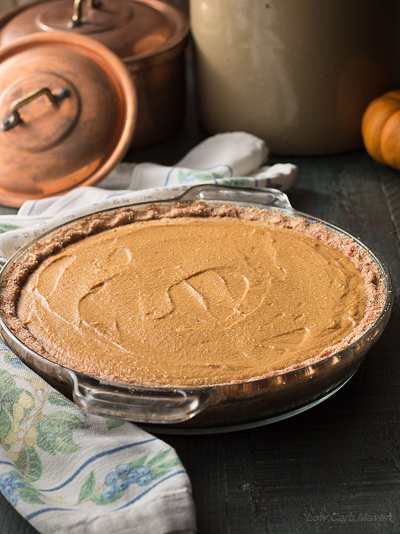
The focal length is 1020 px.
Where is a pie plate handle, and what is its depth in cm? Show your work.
Location: (137, 402)
Edge pixels: (73, 395), (202, 409)
Apparent span = √((202 − 73)² + (409 − 395)²) = 130 px
True span ≈ 8.2 cm
Distance from the camera = focal length × true span ÷ apparent span = 1020 × 8.2 ÷ 130 = 64.3 cm
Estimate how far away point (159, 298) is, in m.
0.770
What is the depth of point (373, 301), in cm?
76.0
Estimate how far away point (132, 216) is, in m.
0.894
